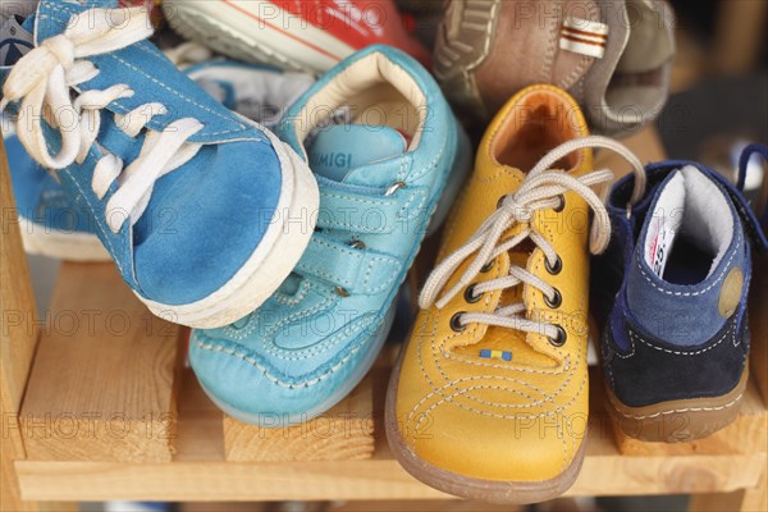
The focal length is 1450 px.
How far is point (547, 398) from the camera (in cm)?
45.4
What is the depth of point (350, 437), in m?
0.48
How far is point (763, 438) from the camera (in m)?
0.49
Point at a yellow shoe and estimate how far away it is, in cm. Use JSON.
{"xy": [510, 316], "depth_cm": 47.3}
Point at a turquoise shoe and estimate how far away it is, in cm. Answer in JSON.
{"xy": [351, 242], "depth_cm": 47.8}
